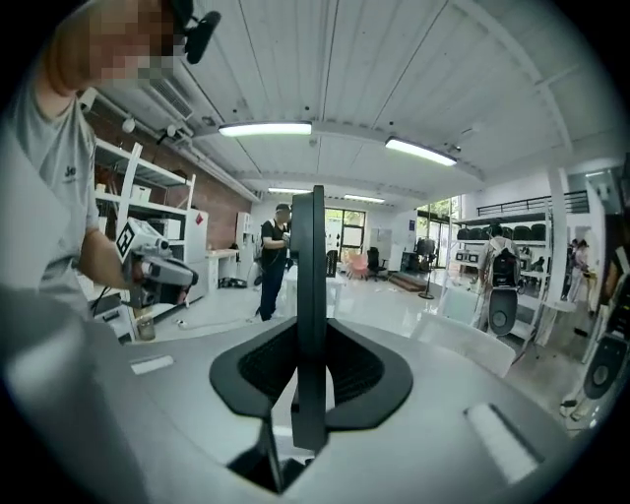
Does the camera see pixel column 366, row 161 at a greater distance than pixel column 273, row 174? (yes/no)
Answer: no
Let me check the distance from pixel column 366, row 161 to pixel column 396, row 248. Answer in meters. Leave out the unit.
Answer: 3.37
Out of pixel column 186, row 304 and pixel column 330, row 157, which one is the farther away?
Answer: pixel column 330, row 157
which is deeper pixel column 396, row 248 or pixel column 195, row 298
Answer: pixel column 396, row 248
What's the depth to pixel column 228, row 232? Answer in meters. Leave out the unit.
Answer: 4.14
